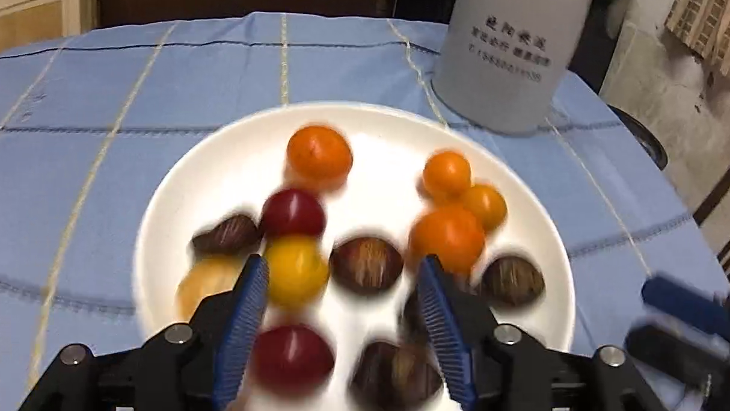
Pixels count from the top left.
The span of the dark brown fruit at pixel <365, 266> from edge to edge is 38 mm.
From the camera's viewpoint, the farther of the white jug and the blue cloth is the blue cloth.
